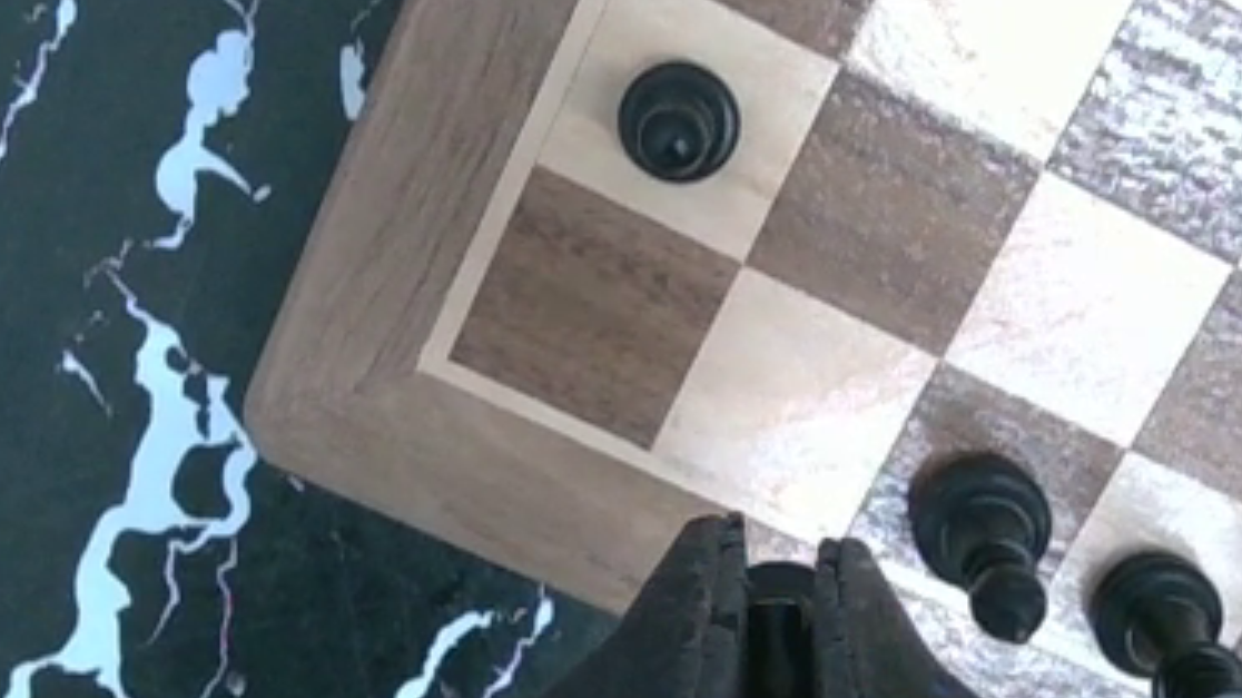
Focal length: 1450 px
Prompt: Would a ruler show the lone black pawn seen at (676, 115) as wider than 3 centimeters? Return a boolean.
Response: False

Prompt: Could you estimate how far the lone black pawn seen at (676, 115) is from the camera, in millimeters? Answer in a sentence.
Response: The lone black pawn seen at (676, 115) sits 179 millimeters from the camera.

